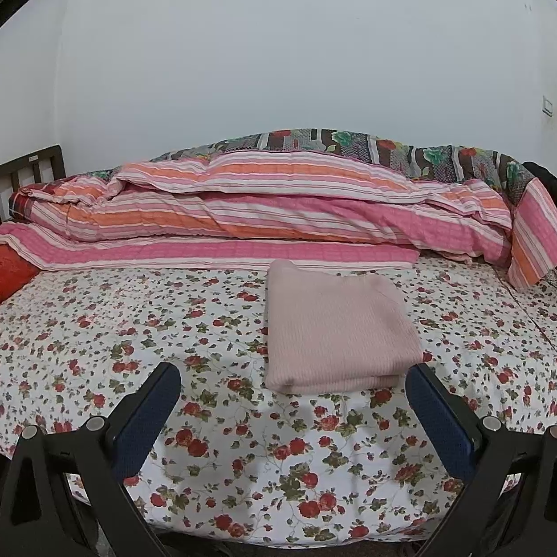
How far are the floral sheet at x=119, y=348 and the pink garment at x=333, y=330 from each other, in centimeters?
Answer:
31.8 cm
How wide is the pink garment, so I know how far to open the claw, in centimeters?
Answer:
19.8 cm
